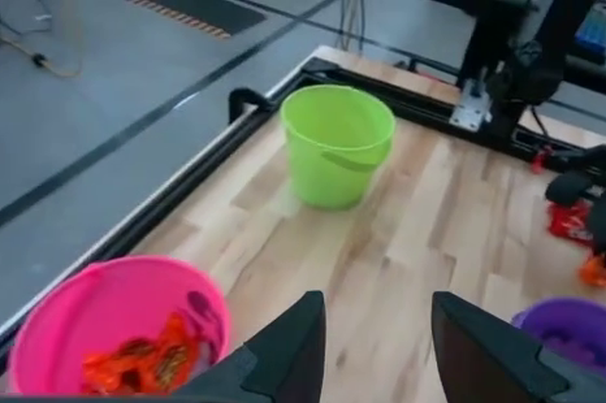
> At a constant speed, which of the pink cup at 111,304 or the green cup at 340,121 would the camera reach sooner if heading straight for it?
the pink cup
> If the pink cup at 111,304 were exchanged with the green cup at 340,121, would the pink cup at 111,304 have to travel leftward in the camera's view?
no
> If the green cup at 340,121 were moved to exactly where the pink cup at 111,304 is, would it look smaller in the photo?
no
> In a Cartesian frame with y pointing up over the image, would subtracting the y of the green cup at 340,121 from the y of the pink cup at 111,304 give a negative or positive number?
negative
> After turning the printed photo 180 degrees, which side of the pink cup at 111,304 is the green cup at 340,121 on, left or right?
left
